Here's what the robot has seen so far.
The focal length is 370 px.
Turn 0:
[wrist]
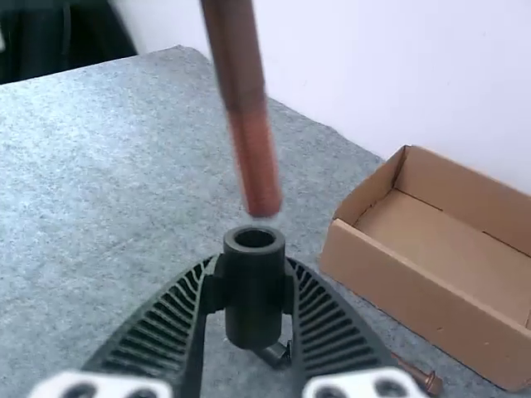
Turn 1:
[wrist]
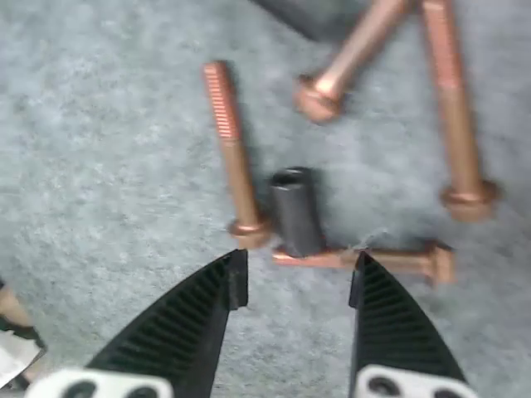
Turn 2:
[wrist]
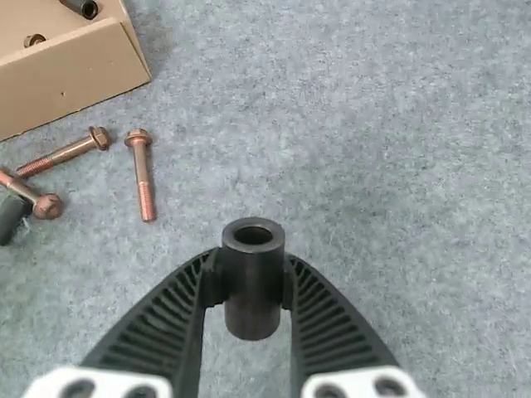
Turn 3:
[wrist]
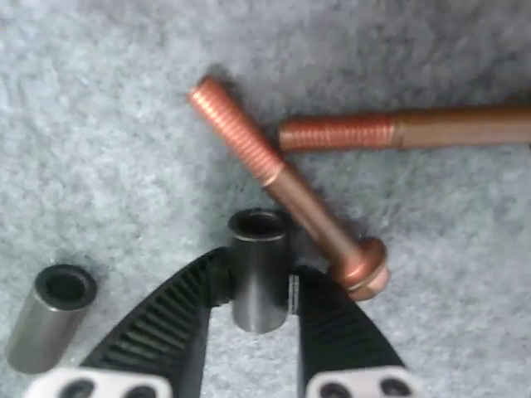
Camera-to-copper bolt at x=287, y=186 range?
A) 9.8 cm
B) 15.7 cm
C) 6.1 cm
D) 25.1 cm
A
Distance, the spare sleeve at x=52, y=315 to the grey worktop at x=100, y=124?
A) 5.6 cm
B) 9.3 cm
A
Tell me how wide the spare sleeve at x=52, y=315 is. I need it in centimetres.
1.8 cm
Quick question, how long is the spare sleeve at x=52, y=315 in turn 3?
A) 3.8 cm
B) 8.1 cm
A
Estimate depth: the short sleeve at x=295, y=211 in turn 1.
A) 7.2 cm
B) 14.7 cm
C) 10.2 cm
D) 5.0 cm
B
